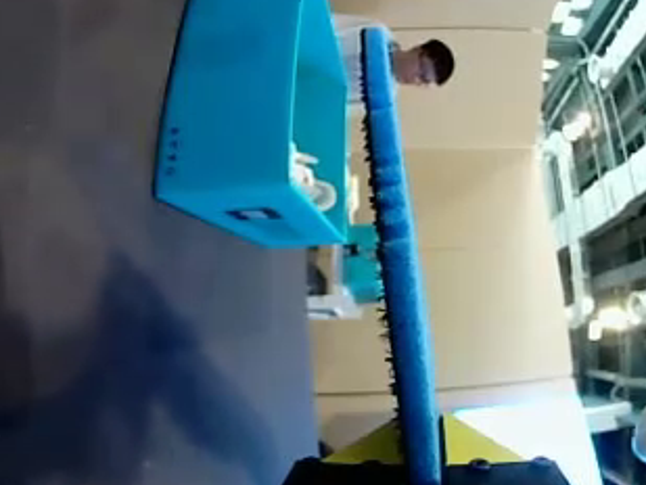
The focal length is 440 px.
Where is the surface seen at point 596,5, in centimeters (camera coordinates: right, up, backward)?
(385.5, 365.6, -497.9)

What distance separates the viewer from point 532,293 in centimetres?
231.0

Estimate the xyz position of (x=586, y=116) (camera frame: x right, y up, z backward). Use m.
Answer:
(4.276, 2.173, -6.195)

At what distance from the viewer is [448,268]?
244.8 centimetres

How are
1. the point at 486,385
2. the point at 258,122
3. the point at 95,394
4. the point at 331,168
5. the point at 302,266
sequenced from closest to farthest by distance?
the point at 95,394 < the point at 258,122 < the point at 331,168 < the point at 302,266 < the point at 486,385

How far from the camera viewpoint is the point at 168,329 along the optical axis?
425 mm

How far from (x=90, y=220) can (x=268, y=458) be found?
0.50m

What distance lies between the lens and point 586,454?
1.59 meters

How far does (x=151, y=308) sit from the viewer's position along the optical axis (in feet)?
1.30

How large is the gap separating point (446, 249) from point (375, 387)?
890 millimetres

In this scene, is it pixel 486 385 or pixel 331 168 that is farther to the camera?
pixel 486 385

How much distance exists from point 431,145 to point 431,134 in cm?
7.7

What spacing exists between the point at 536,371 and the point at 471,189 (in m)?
1.17

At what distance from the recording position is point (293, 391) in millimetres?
855

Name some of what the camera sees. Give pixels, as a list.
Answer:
- insole (398, 279)

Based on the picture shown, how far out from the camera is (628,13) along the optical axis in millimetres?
4714

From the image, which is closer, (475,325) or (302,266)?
(302,266)

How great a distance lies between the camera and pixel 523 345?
7.253 feet
